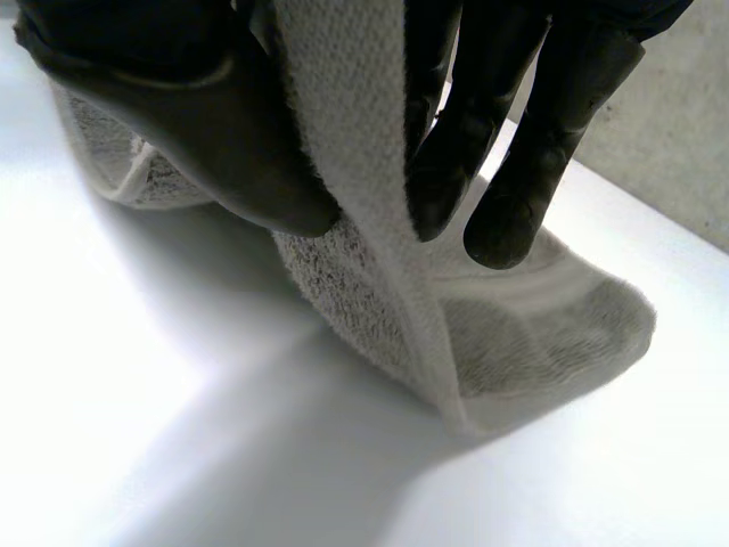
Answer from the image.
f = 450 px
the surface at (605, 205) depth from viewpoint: 56.5 centimeters
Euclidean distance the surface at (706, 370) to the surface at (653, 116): 34.1 centimeters
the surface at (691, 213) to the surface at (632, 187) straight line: 7.8 centimeters
